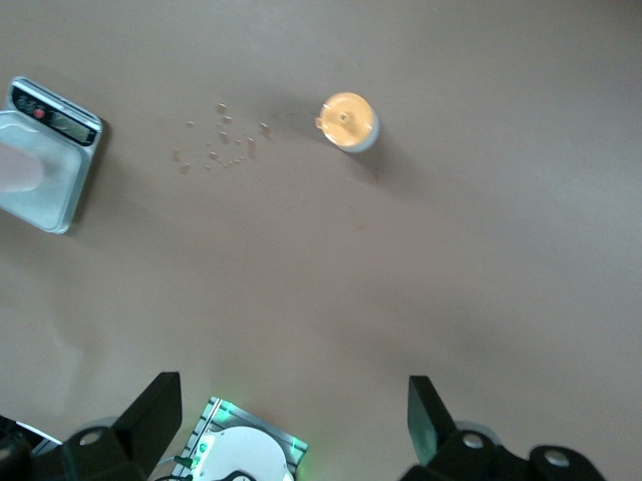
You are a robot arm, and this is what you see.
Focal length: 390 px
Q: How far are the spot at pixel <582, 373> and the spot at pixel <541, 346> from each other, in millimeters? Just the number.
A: 79
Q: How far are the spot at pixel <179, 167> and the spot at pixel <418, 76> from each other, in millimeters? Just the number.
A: 373
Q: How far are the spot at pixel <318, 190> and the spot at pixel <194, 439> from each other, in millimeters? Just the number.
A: 519
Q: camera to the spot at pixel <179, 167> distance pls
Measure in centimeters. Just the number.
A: 59.1
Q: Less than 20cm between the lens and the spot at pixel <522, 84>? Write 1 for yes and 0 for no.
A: 0
